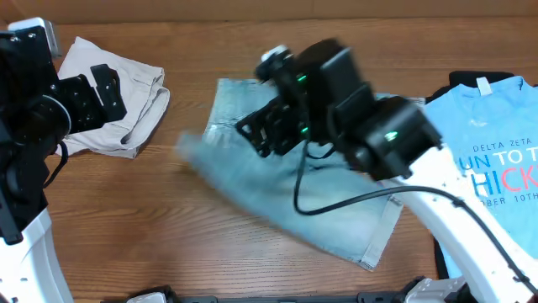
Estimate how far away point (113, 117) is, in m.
0.474
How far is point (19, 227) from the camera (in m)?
0.299
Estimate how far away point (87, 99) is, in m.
0.440
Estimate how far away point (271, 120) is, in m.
0.514
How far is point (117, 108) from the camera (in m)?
0.468
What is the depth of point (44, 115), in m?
0.393
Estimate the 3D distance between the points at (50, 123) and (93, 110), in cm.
5.9
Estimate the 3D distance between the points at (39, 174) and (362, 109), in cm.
33.1
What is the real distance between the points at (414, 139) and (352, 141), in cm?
6.2
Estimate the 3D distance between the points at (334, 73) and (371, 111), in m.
0.071
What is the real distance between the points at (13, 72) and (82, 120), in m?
0.111
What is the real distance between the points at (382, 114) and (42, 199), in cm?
33.7
